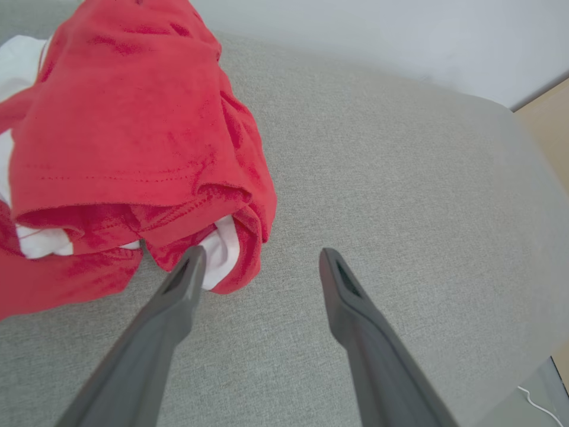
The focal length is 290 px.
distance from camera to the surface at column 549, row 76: 87.1 cm
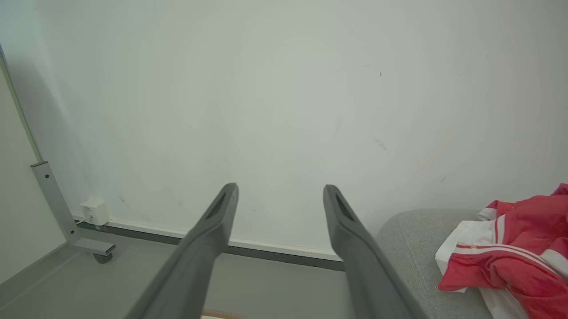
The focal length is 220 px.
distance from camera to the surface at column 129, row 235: 82.9 cm
